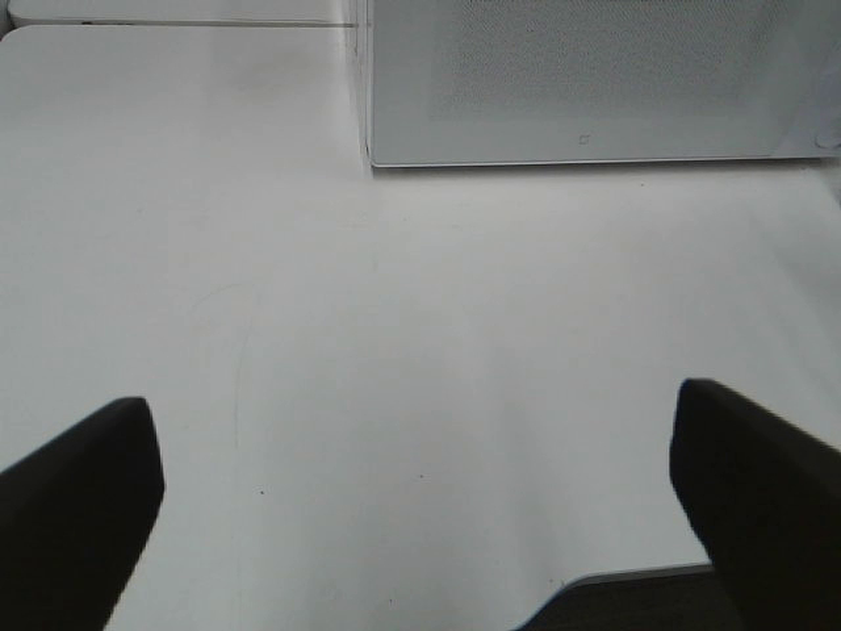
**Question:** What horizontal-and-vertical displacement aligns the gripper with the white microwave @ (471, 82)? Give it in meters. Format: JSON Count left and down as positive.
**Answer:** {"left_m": -0.044, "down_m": -0.044}

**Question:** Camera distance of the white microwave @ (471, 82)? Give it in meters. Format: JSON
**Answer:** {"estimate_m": 0.474}

